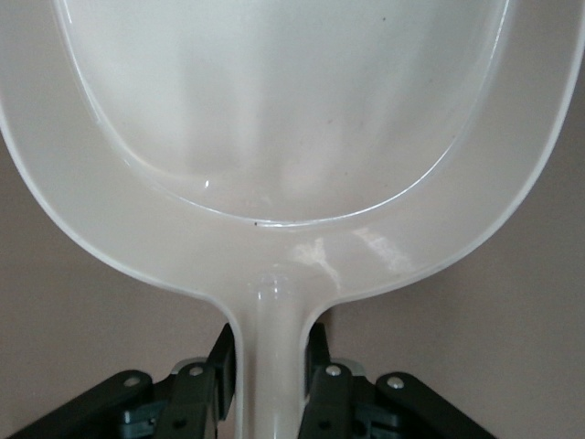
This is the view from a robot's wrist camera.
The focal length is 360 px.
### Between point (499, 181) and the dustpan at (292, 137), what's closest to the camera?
Should be point (499, 181).

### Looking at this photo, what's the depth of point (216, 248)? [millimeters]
It's 175 mm away.

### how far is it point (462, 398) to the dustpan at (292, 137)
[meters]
Best guess: 0.188 m.

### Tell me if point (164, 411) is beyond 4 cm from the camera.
yes

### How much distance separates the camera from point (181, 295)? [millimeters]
211 mm, roughly.

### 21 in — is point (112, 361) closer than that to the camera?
yes

